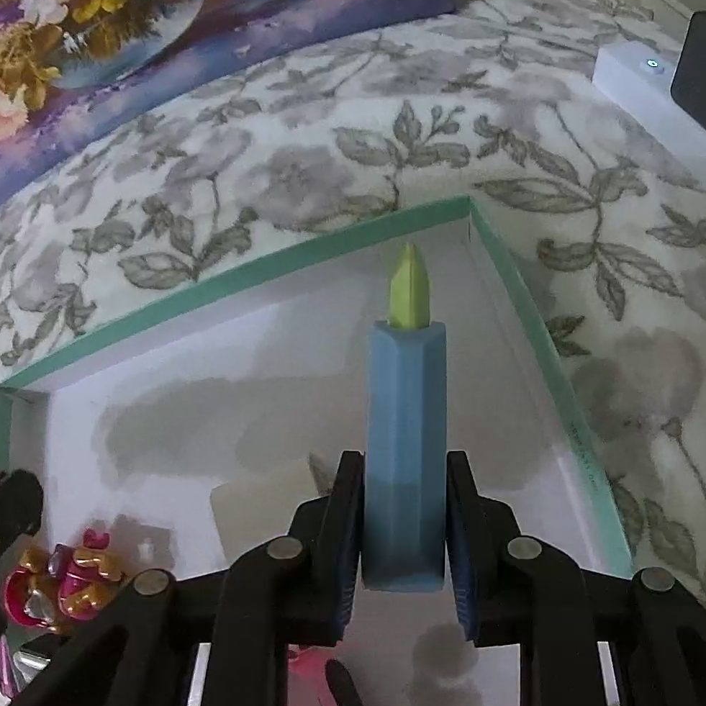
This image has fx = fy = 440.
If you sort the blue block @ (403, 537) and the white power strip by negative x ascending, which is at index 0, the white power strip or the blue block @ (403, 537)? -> the white power strip
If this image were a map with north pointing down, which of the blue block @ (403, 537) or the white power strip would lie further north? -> the blue block
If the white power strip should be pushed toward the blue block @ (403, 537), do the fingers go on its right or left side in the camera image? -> right
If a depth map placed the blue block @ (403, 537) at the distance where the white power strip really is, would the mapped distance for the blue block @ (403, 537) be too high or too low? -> too high
